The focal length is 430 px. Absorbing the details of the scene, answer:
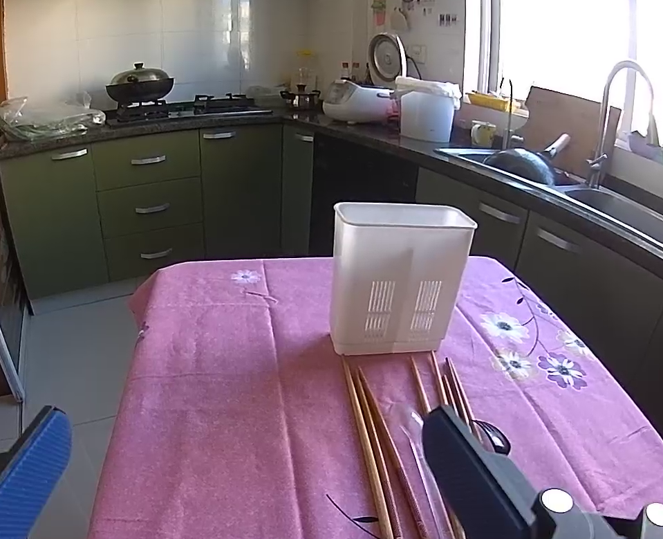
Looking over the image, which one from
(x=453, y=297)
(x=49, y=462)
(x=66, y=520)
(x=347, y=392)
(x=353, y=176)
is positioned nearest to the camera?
(x=49, y=462)

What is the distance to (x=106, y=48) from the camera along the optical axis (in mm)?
1722

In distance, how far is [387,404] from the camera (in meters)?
0.405

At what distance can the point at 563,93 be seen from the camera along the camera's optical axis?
1293 mm

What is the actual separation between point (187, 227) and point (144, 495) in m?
1.705

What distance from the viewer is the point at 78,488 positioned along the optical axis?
909 millimetres

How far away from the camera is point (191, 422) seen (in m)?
0.354

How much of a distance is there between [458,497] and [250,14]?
2.533 metres

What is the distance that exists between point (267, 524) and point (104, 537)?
124 mm

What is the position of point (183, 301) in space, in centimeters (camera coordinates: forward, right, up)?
(53.6, -19.4, -4.1)

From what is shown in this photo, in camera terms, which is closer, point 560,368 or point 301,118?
point 560,368

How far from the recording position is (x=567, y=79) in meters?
1.373

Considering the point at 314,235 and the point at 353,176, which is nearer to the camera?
the point at 353,176

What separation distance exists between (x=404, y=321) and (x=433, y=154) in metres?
0.876

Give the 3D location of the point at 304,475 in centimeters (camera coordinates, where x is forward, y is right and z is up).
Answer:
(31.7, -1.7, -16.6)

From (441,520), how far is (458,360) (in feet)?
0.708

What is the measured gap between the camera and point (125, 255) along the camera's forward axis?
1743 mm

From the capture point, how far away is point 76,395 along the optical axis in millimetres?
1228

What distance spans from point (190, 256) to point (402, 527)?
1823 mm

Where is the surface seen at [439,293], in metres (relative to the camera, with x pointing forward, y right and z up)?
(0.447, 0.116, -0.024)

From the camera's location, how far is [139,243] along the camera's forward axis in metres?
1.755

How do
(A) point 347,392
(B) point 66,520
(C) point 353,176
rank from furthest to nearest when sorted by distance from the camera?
1. (C) point 353,176
2. (B) point 66,520
3. (A) point 347,392
